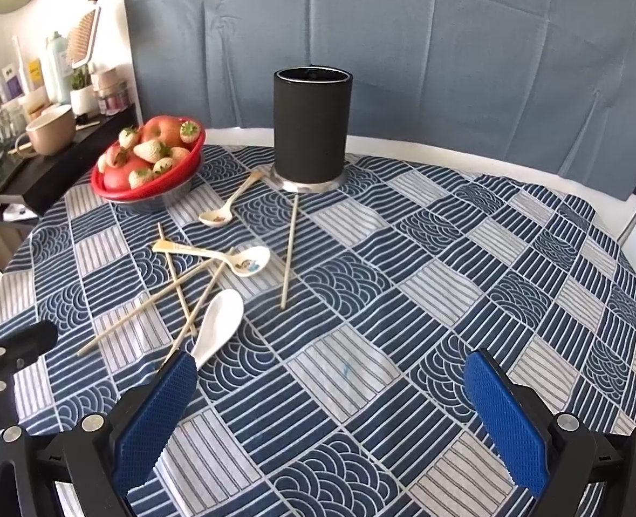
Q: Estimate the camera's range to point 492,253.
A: 398 mm
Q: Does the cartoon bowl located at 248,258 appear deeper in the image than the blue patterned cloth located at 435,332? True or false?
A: true
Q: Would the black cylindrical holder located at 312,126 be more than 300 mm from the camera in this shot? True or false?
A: true
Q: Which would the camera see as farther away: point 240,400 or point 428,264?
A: point 428,264
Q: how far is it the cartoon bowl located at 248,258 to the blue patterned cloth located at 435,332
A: 214 mm
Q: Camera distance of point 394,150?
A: 592 mm
